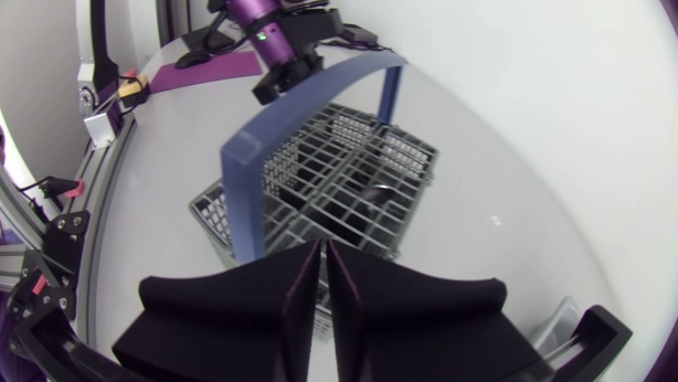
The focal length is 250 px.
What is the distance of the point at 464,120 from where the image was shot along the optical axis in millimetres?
605

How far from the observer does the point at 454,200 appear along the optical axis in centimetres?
39.2

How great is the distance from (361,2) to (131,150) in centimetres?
123.9

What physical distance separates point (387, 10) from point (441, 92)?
51.5 centimetres

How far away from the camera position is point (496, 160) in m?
0.500

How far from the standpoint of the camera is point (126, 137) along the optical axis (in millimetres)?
352

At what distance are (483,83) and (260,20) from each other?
65.6 cm

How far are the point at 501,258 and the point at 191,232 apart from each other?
1.470ft

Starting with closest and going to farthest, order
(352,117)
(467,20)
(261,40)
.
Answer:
(261,40)
(352,117)
(467,20)

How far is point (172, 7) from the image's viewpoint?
2.630 m

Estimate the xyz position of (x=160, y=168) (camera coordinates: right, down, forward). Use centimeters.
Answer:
(-29.8, -3.5, 34.3)

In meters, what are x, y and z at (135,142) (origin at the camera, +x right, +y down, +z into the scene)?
(-0.405, -0.091, 0.373)

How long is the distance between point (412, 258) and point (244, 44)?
941 millimetres

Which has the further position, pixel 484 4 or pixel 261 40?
pixel 484 4

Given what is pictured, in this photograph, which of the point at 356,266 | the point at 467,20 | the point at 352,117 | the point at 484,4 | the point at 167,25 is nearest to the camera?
the point at 356,266

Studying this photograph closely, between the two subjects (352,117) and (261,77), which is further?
(261,77)

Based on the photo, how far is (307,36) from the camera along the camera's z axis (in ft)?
0.720

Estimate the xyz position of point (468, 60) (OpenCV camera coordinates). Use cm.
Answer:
(40.4, -39.2, 61.8)

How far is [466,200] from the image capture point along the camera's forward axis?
0.396 m

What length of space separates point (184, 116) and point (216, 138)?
0.428 feet

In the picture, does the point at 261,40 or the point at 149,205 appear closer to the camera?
the point at 261,40

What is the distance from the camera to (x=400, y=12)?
0.820 meters

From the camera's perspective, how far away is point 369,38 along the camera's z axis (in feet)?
3.027
